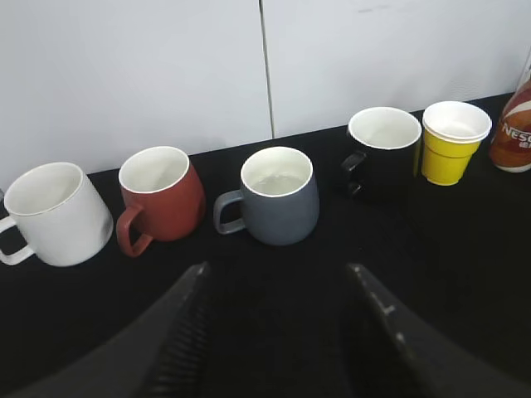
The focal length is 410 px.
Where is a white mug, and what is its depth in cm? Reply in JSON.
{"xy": [54, 211], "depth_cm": 42.7}
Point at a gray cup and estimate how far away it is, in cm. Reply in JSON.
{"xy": [278, 203], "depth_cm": 41.8}
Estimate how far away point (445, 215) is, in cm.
47.7
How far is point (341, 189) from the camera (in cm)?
52.4
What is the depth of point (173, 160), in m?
0.493
